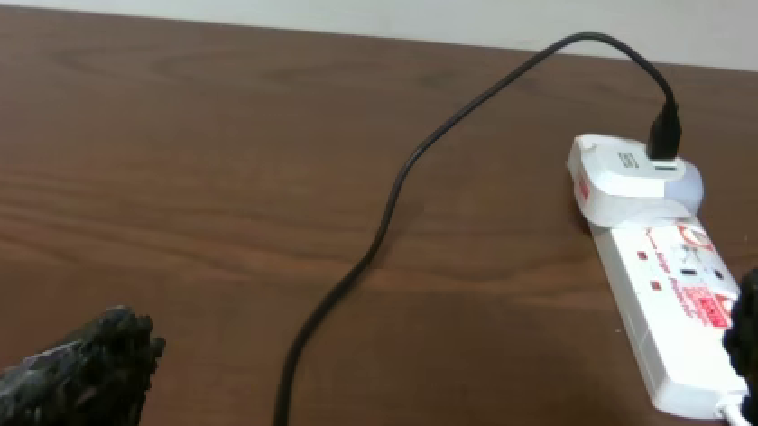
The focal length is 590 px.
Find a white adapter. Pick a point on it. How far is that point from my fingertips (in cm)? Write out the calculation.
Where the fingertips would meet: at (417, 344), depth ≈ 9.5 cm
White adapter: at (637, 194), depth ≈ 33.3 cm
Ahead = object depth - fingertip depth = 33.3 - 9.5 = 23.8 cm
Right of the fingertips ≈ 12.5 cm
Down from the fingertips ≈ 0.2 cm
Total distance = √(ahead² + right² + down²) = √(23.8² + 12.5² + 0.2²) = 26.9 cm
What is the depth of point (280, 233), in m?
0.353
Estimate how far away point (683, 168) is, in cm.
34.0
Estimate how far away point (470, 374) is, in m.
0.280
